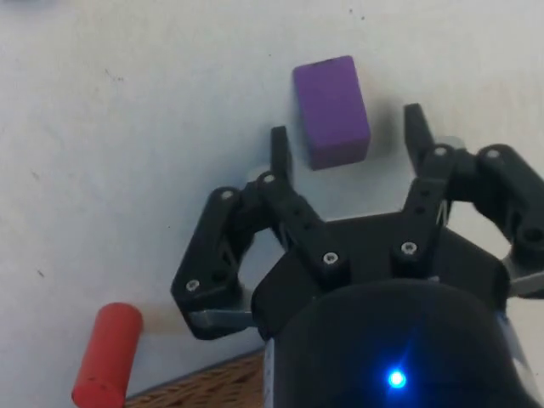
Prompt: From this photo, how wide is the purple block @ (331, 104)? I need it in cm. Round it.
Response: About 3 cm.

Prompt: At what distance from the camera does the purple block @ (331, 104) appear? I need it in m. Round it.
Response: About 0.24 m.

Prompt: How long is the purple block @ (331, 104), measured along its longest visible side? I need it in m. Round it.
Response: About 0.05 m.

